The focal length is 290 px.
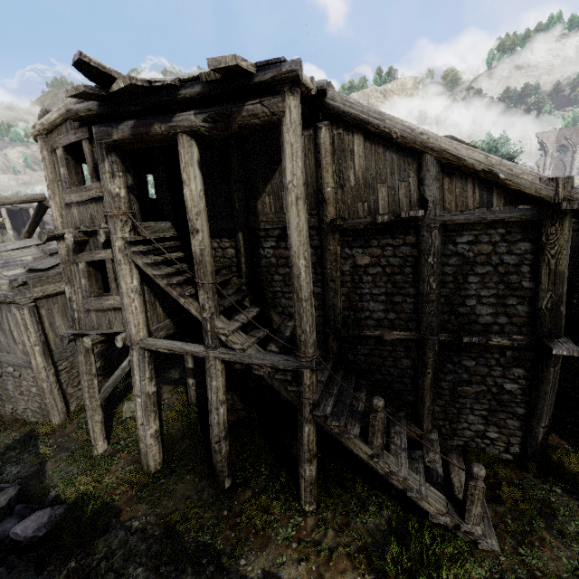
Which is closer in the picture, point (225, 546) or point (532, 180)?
point (532, 180)

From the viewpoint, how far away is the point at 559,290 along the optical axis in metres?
6.12

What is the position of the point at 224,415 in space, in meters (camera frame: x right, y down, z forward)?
(-1.63, 3.19, 7.32)

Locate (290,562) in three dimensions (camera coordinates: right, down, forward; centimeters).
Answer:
(3, 567, 602)

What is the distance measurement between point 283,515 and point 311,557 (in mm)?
1093

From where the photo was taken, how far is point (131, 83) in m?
4.90

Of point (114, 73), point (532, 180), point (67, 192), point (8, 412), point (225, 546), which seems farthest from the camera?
point (8, 412)

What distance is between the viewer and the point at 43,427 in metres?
10.7

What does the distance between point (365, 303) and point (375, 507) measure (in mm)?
4846

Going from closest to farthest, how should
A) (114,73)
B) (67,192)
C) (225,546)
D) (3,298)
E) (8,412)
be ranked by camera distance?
(114,73)
(225,546)
(67,192)
(3,298)
(8,412)

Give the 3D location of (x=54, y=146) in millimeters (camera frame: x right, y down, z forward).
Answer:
(-5791, -3537, 7141)

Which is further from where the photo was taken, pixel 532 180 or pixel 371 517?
pixel 371 517

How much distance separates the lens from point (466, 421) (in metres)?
7.57

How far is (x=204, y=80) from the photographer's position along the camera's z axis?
5.02 m

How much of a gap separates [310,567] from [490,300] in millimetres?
6917

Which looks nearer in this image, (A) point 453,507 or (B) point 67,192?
(A) point 453,507

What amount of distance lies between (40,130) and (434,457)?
1266cm

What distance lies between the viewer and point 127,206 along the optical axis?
7.00 m

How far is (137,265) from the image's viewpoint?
731 centimetres

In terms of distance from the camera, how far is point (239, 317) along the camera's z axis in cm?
726

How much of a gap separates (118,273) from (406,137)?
7.52 metres

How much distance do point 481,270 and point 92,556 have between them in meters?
11.0

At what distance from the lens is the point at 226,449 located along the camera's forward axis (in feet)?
24.8
